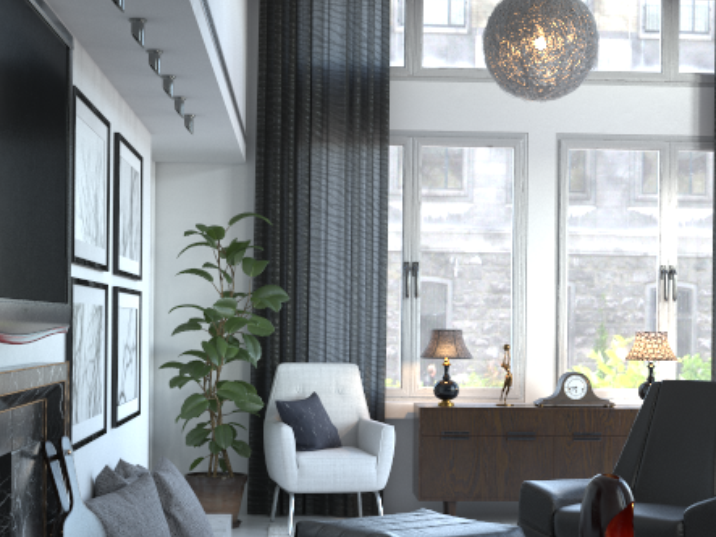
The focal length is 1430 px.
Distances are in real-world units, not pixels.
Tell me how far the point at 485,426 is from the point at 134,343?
7.15 ft

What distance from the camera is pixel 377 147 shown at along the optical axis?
7730 millimetres

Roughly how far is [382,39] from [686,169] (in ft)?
5.98

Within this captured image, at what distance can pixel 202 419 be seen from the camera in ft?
25.4

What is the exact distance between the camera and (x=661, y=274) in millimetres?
7855

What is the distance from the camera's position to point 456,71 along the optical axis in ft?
25.8

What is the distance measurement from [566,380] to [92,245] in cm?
343

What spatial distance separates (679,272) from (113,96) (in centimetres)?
377

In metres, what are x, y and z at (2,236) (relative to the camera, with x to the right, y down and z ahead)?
(-0.68, -0.06, 2.78)

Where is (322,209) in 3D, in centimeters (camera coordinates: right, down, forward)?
(-19, -31, 770)

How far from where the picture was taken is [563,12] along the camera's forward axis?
20.2 ft

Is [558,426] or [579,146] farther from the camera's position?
[579,146]

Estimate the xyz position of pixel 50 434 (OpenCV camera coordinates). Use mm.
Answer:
(-796, 430, 3719)

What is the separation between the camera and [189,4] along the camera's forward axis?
12.9 ft

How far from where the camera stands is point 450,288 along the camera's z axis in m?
7.83

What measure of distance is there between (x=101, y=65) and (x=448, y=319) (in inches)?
133

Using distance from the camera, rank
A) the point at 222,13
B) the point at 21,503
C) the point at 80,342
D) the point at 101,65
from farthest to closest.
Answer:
the point at 222,13, the point at 101,65, the point at 80,342, the point at 21,503

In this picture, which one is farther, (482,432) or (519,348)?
(519,348)

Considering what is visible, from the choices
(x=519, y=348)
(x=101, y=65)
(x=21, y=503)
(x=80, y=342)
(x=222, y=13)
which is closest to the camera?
(x=21, y=503)

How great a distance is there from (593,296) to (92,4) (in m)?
4.50

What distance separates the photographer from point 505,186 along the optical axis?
25.8 ft

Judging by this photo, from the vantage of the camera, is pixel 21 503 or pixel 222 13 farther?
pixel 222 13

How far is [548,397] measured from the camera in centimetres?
750
